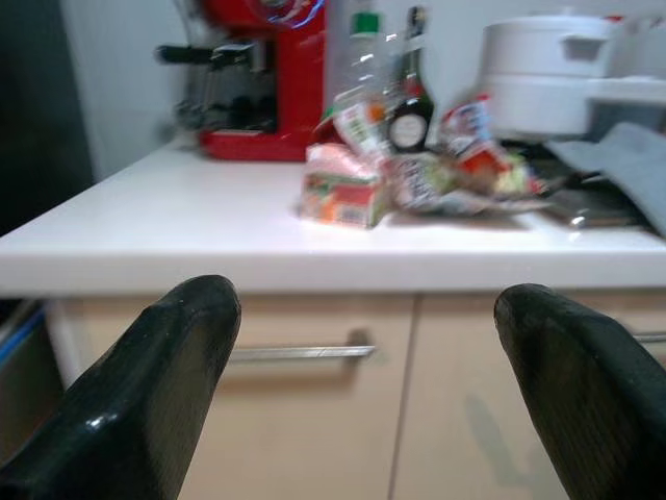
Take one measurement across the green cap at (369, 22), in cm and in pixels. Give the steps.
Physical size ≈ 2.5 cm
Opposite edges: (353, 22), (379, 22)
Size in the image = 379 - 353 = 26 px
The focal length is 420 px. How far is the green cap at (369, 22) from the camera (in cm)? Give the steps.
Depth = focal length × physical size / size in the image = 420 × 2.5 / 26 = 40.4 cm
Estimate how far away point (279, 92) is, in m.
0.577
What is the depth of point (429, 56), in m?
0.729
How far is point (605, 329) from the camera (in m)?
0.071
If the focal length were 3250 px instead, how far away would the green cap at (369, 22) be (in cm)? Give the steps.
Depth = focal length × physical size / size in the image = 3250 × 2.5 / 26 = 312.5 cm
